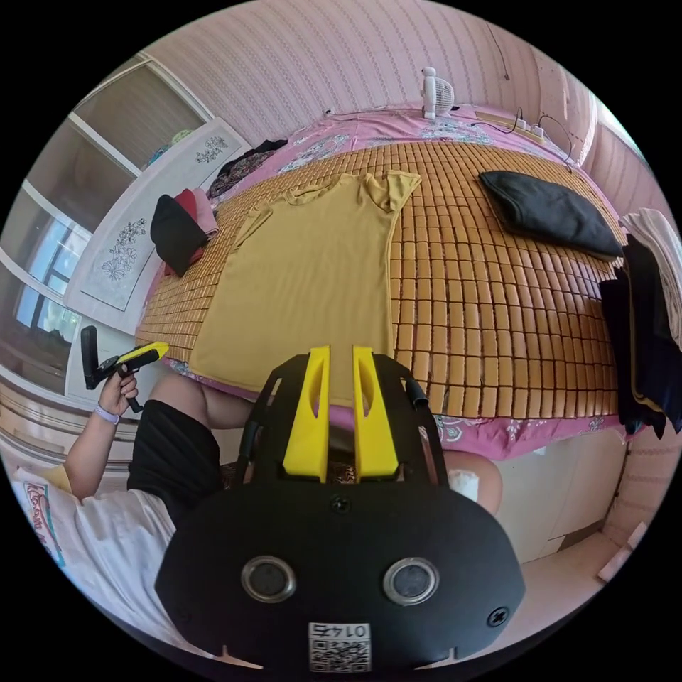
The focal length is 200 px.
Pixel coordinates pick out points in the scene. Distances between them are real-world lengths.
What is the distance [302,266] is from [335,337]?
0.530ft

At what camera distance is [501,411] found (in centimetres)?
18.0

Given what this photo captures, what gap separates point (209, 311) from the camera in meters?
0.412

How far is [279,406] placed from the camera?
3.10 inches

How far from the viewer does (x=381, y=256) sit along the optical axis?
290 mm

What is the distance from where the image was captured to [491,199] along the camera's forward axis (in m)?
0.251

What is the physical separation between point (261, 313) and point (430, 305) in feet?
0.919

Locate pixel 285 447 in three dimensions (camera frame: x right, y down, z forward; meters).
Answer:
(-0.020, 0.035, 0.064)

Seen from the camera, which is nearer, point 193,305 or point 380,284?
point 380,284

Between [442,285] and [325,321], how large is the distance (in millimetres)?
174

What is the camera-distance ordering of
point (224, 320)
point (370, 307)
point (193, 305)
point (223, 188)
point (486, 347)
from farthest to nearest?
point (223, 188)
point (193, 305)
point (224, 320)
point (370, 307)
point (486, 347)

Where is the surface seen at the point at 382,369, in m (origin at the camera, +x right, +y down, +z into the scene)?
(0.020, 0.010, 0.097)

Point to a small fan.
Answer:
(436,89)

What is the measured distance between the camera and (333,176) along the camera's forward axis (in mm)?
430

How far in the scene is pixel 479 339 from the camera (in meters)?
0.211

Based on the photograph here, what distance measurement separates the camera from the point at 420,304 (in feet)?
0.818

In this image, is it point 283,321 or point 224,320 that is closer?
point 283,321

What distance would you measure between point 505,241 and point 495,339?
0.174m
